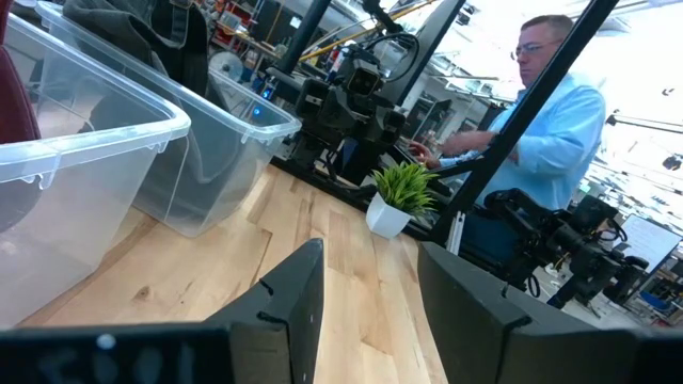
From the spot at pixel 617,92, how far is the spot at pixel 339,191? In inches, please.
177.2

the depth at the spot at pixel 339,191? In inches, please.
29.6

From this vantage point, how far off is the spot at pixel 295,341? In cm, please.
6.4

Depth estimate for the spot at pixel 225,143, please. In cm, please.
33.9

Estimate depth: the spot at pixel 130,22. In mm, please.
336

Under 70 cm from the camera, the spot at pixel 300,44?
No.

